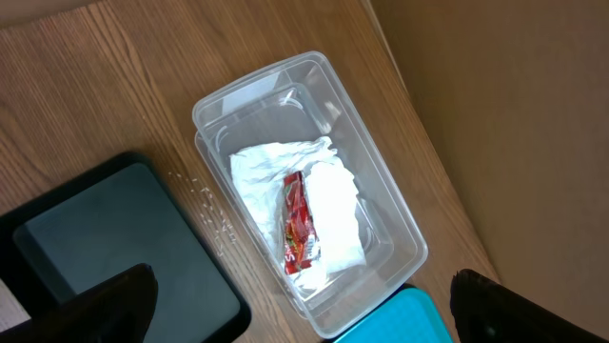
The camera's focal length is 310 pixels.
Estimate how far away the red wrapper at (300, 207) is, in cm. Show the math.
Physical span ≈ 13.1 cm
Opposite edges: (299, 171), (302, 269)
Span in the image = √((302 - 299)² + (269 - 171)²) = 98 px
Depth = focal length × physical span / span in the image = 310 × 13.1 / 98 = 41.4 cm
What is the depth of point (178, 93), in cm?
43.0
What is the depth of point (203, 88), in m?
0.442
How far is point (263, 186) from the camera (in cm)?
43.7
